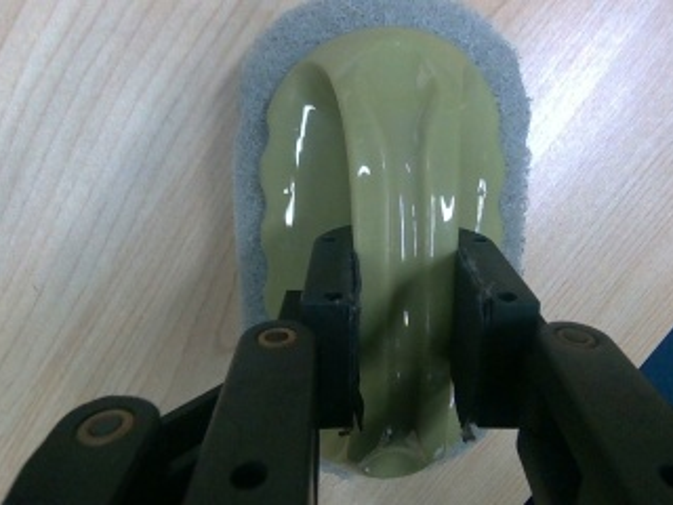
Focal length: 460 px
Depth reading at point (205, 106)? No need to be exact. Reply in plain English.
15 cm, roughly.
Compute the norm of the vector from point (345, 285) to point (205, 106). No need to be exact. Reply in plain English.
I get 9 cm.
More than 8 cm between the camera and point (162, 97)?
Yes.
